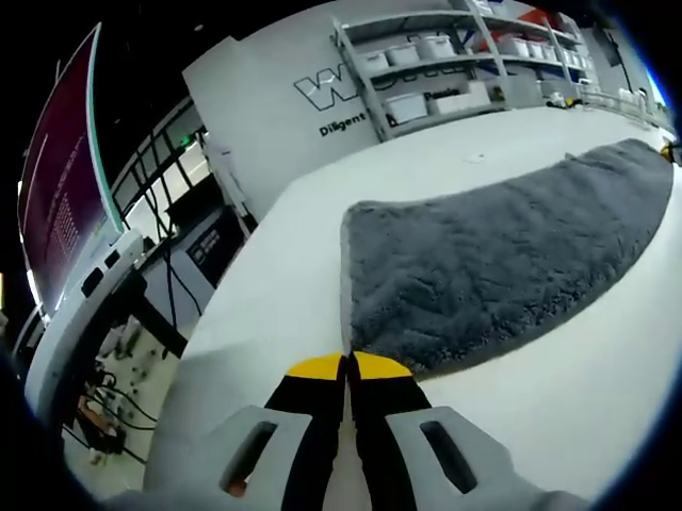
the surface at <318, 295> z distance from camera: 8 in.
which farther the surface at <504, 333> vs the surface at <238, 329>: The surface at <238, 329>.
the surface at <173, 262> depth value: 59 in.
